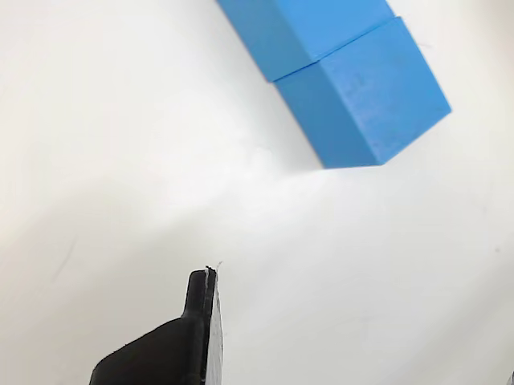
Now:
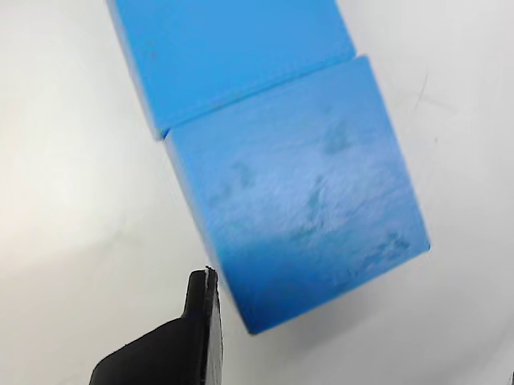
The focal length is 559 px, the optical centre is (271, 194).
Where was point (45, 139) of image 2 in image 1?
[178, 94]
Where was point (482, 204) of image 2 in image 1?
[453, 105]
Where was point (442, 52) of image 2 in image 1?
[409, 12]
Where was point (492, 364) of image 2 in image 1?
[485, 213]
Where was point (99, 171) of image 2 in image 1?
[221, 111]
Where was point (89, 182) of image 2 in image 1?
[215, 119]
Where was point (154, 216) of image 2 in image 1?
[262, 136]
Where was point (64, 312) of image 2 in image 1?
[210, 215]
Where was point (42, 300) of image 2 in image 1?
[191, 210]
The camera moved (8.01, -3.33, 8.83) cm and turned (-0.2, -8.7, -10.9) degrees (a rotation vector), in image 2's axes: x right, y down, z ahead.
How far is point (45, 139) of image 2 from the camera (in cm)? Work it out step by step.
Match in image 1: (178, 94)
Lens distortion: too large to triangulate
Depth ≈ 16.9 cm
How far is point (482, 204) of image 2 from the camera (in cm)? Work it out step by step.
Match in image 1: (453, 105)
Lens distortion: too large to triangulate
Depth ≈ 20.3 cm
